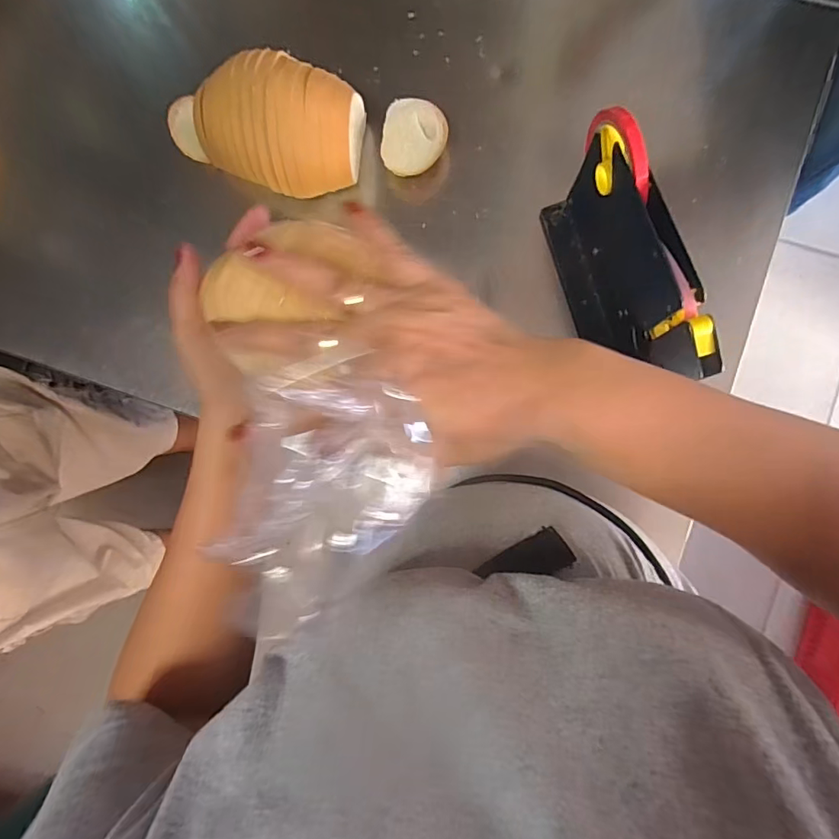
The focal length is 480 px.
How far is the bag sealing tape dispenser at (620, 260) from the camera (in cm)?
41.3
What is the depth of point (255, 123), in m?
0.438
